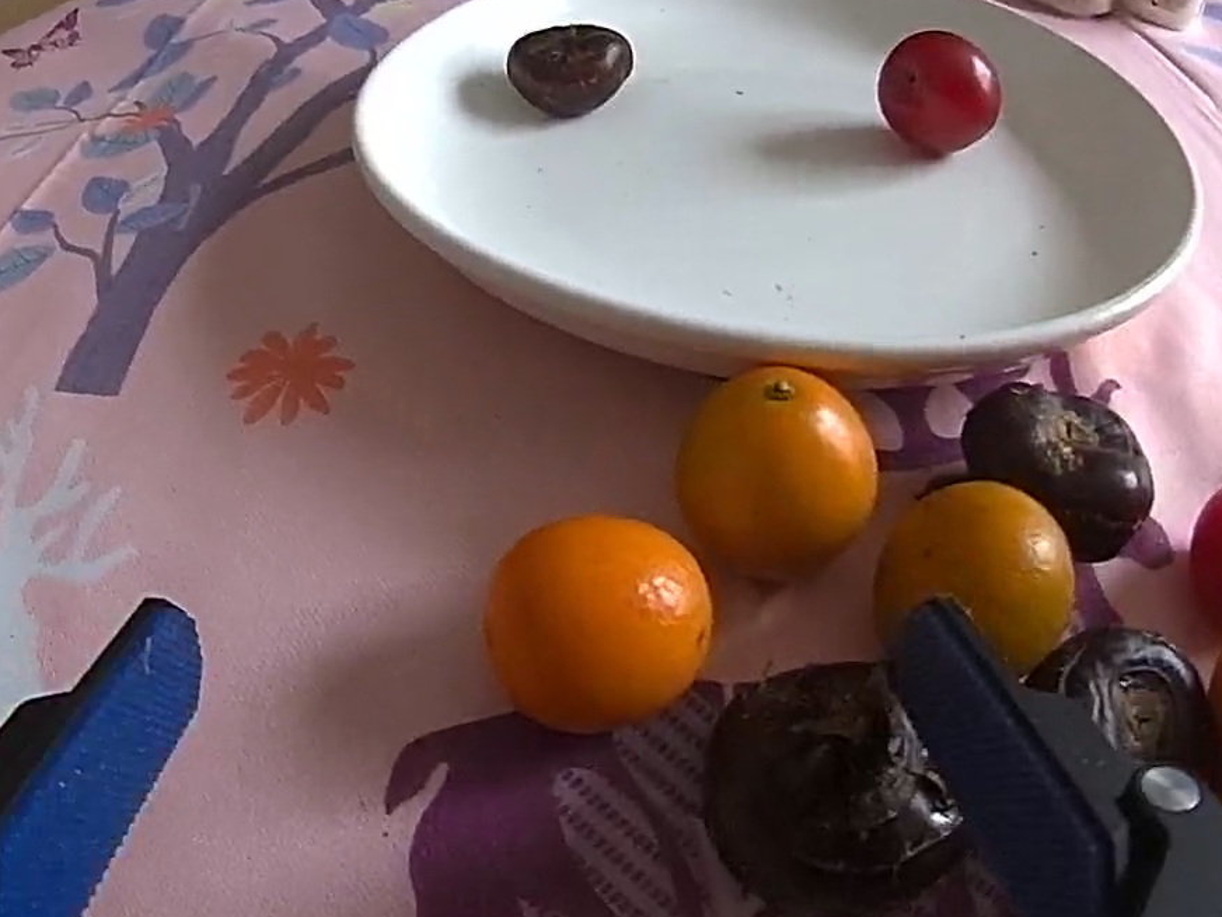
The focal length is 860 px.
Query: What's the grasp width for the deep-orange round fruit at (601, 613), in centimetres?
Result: Maybe 3.6 cm.
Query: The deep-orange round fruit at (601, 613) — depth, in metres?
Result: Around 0.125 m.
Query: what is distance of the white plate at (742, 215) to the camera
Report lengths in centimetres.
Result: The depth is 23.8 cm.
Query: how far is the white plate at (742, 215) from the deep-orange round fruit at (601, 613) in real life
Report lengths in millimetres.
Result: ~146 mm
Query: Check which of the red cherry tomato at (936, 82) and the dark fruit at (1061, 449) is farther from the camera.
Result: The red cherry tomato, it's more distant.
